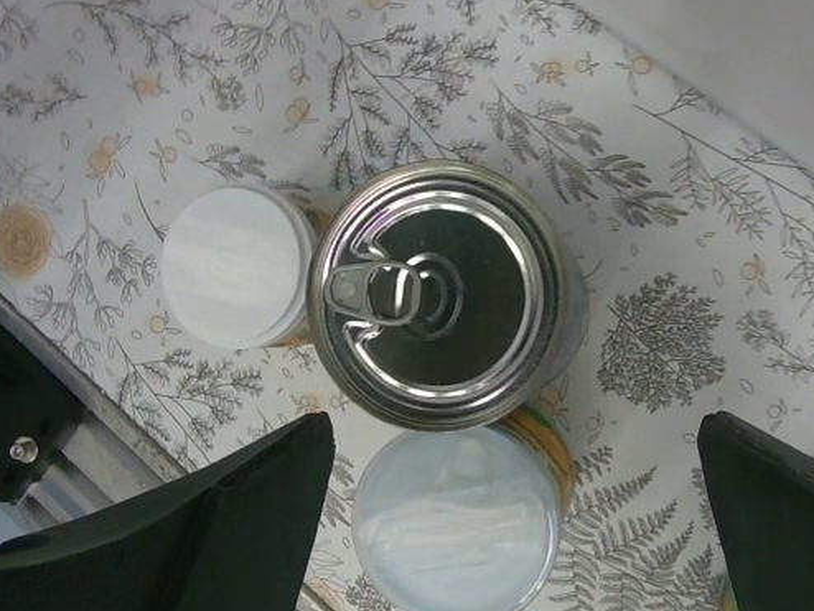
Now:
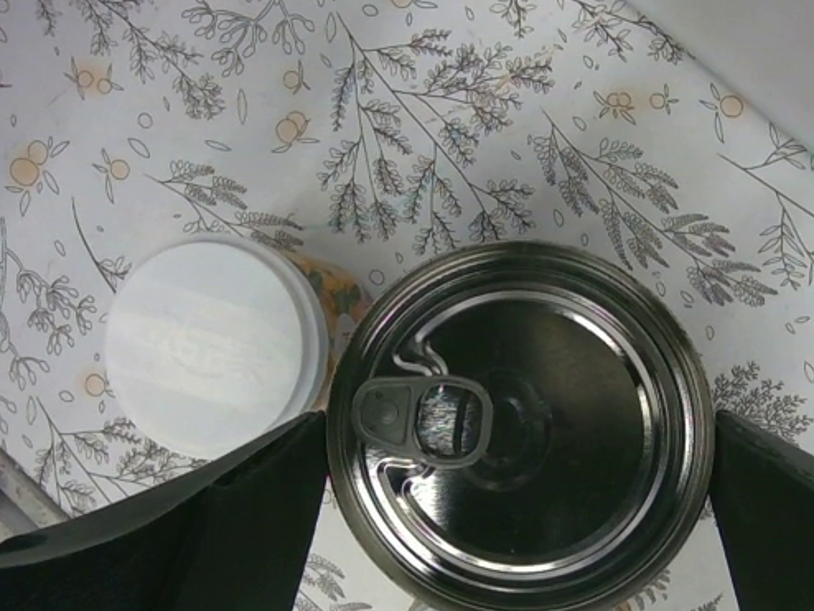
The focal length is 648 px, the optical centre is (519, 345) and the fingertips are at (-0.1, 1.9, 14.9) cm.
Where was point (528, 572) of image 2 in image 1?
[453, 396]
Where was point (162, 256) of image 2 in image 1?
[198, 200]
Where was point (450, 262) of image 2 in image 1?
[389, 180]
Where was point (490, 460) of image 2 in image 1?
[420, 318]
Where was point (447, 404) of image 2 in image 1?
[389, 279]
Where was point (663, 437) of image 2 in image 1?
[539, 295]
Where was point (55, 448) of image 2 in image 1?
[129, 376]
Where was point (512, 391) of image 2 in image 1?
[434, 270]
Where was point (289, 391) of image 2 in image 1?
[291, 292]
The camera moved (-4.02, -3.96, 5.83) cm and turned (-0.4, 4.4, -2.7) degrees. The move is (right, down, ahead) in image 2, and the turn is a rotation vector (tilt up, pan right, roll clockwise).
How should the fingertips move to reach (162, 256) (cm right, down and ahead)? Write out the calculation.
Match in image 1: (198, 200)
Lens distortion: small
Without the rotation = (198, 200) rotated by (0.4, -4.4, 2.7) degrees = (141, 172)
Shift in y = 172 - 256 = -84 px
Pixels from centre = 172 - 345 = -173 px
Depth = (focal length * move down - pixels from centre * move ahead) / shift = (648 * (-3.96) - (-173) * 5.83) / (-84) = (-2566.08 - (-1008.59)) / (-84) = -1557.49 / (-84) = 18.5 cm
Right of the camera ≈ -10.3 cm
Down from the camera ≈ -2.6 cm
From the fingertips = (right, down, depth) - fingertips = (-10.3, -2.6, 18.5) - (-0.1, 1.9, 14.9) = (-10.2, -4.5, 3.6) cm
Between the fingers? no
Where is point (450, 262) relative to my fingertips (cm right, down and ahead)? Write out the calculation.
Match in image 1: (389, 180)
Lens distortion: small
Without the rotation = (389, 180) rotated by (0.4, -4.4, 2.7) degrees = (344, 165)
Shift in x = 344 - 450 = -106 px
Pixels from centre = 344 - 519 = -175 px
Depth = (focal length * move right - pixels from centre * move ahead) / shift = (648 * (-4.02) - (-175) * 5.83) / (-106) = (-2604.96 - (-1020.25)) / (-106) = -1584.71 / (-106) = 15.0 cm
Right of the camera = (x - centre x) * depth / focal length = (450 - 519) * 15.0 / 648 = -1.6 cm
Down from the camera = (y - centre y) * depth / focal length = (262 - 345) * 15.0 / 648 = -1.9 cm
From the fingertips = (right, down, depth) - fingertips = (-1.6, -1.9, 15.0) - (-0.1, 1.9, 14.9) = (-1.5, -3.8, 0.1) cm
Between the fingers? no
